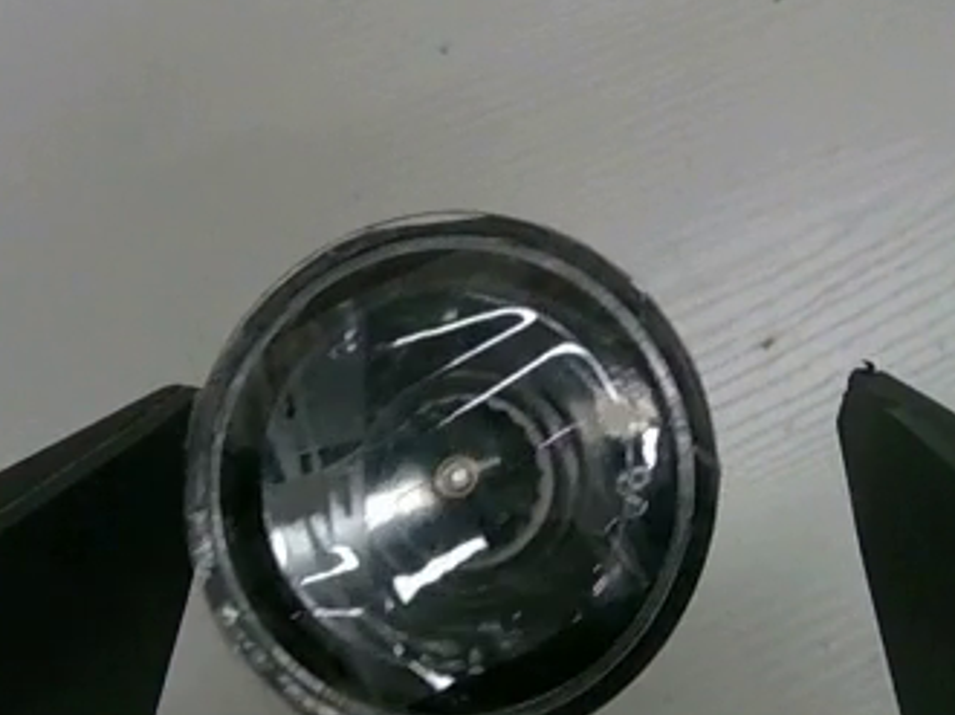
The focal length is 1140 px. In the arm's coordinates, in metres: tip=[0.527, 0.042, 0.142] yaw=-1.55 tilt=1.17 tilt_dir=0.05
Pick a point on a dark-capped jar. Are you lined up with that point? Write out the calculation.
Dark-capped jar: pixel (452, 476)
Going straight down, the gripper lands at: (525, 406)
Offset right in the image ~ -0.006 m
Offset up in the image ~ -0.011 m
Image right, in the arm's axes = (cos(yaw), sin(yaw)) = (cos(-1.55), sin(-1.55)) = (0.021, -1.000)
Image up, in the arm's axes = (-sin(yaw), cos(yaw)) = (1.000, 0.021)
Move = offset right * image right + offset up * image up = -0.006 * (0.021, -1.000) + (-0.011) * (1.000, 0.021) = (-0.011, 0.006) m
Target = tip + move = (0.527, 0.042) + (-0.011, 0.006) = (0.516, 0.048) m
Distance to move = sqrt((-0.011)**2 + 0.006**2) = 0.013 m
Lined up (within 0.02 m)? 0.013 < 0.02, so yes
